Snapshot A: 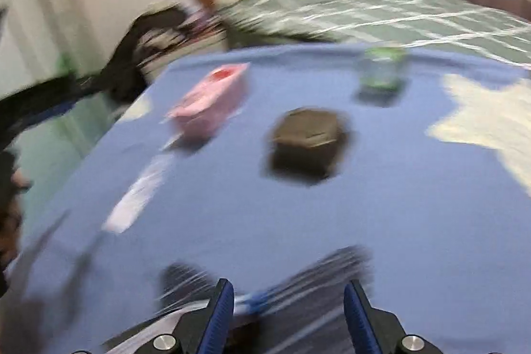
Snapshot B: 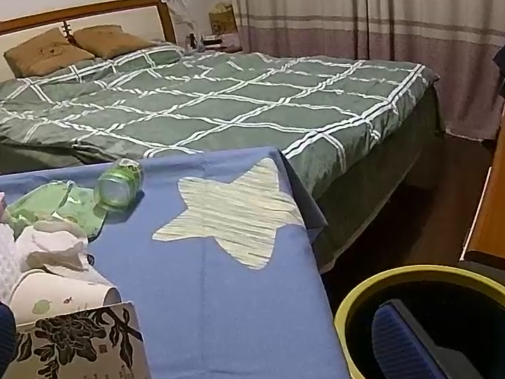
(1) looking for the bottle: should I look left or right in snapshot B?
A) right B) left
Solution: B
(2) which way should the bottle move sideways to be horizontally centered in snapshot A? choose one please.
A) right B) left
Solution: B
